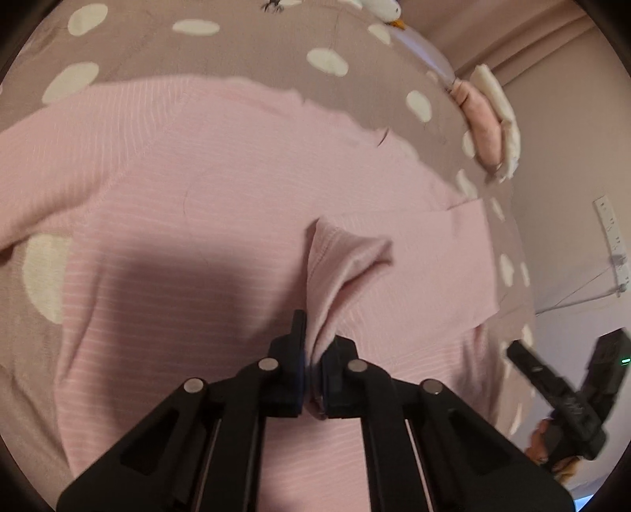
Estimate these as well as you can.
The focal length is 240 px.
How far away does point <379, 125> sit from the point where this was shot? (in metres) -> about 0.276 m
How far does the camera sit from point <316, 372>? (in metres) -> about 0.092 m
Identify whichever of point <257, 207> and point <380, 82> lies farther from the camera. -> point <380, 82>
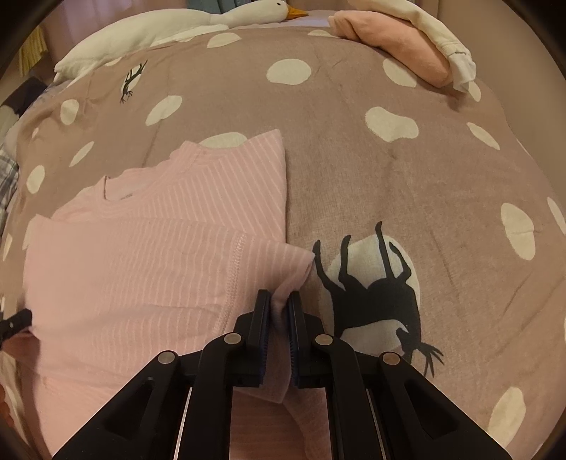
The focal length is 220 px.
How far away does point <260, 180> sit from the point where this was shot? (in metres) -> about 0.141 m
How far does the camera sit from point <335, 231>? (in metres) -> about 0.138 m
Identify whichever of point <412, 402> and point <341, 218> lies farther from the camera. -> point <341, 218>
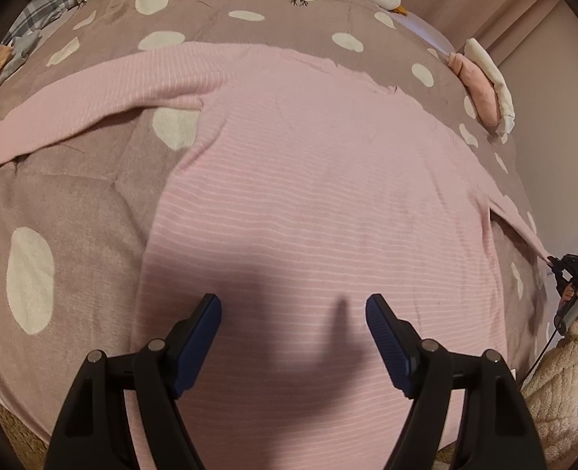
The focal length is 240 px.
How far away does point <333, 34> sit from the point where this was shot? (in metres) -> about 0.337 m
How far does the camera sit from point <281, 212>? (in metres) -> about 0.158 m
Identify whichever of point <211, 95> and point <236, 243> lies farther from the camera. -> point <211, 95>
